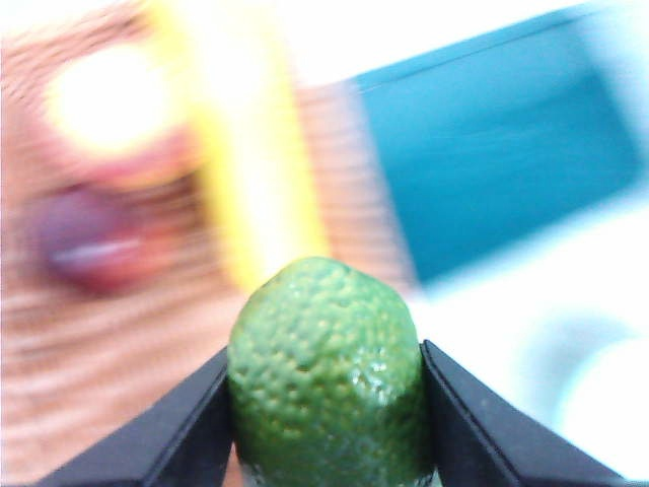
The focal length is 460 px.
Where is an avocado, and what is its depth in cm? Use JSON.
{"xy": [325, 370], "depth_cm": 9.0}
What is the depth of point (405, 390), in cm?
9.7
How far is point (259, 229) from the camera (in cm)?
25.8
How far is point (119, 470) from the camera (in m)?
0.070
